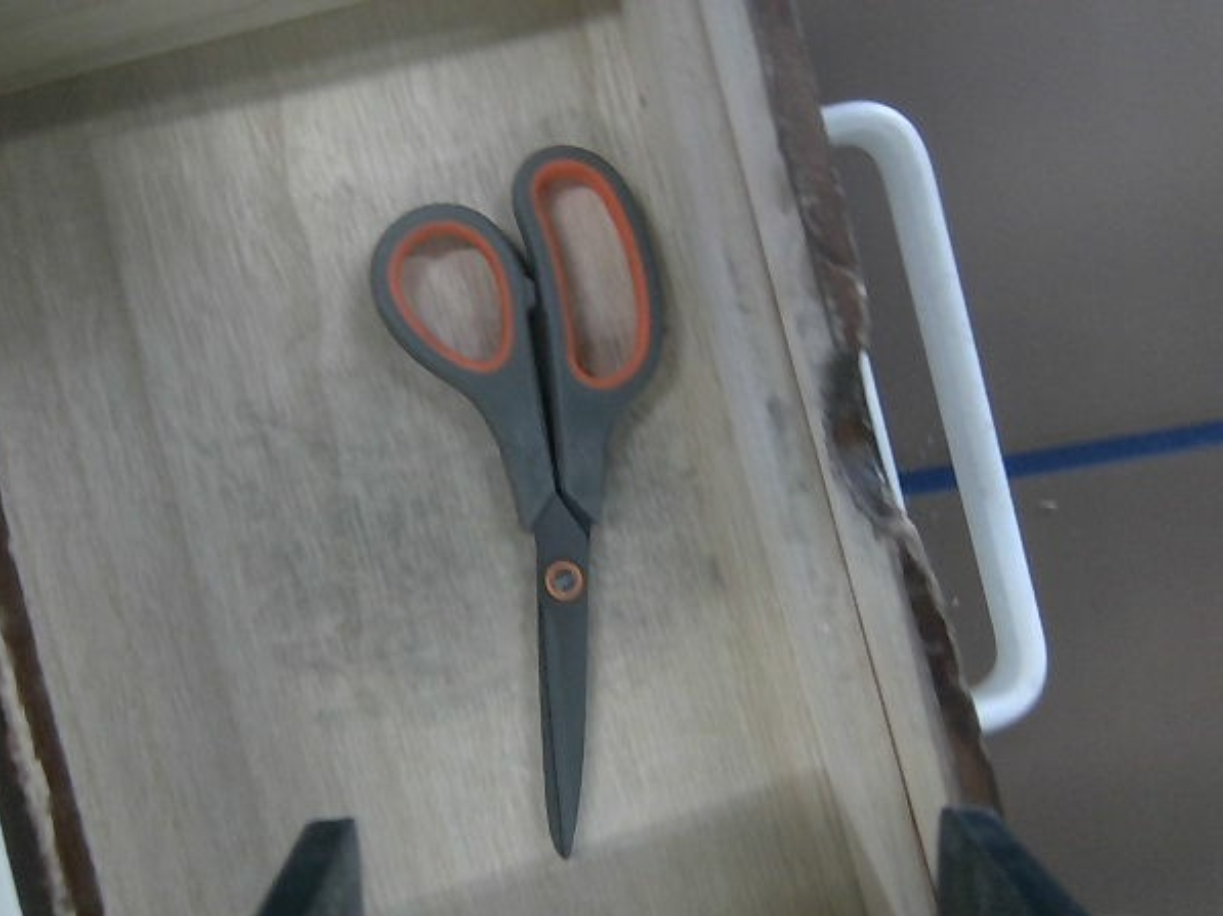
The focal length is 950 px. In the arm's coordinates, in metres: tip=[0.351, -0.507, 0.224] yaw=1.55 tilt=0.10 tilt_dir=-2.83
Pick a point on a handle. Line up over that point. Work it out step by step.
Handle: at (869, 128)
Where the gripper would land: (629, 689)
Gap right in the image ≈ 0.062 m
Gap up in the image ≈ 0.146 m
Image right, in the arm's axes = (cos(yaw), sin(yaw)) = (cos(1.55), sin(1.55)) = (0.021, 1.000)
Image up, in the arm's axes = (-sin(yaw), cos(yaw)) = (-1.000, 0.021)
Move = gap right * image right + gap up * image up = 0.062 * (0.021, 1.000) + 0.146 * (-1.000, 0.021) = (-0.145, 0.065) m
Target = tip + move = (0.351, -0.507) + (-0.145, 0.065) = (0.206, -0.442) m
Length of the move = sqrt((-0.145)^2 + 0.065^2) = 0.159 m
Lined up to begin with (within 0.02 m)? 0.159 >= 0.02, so no
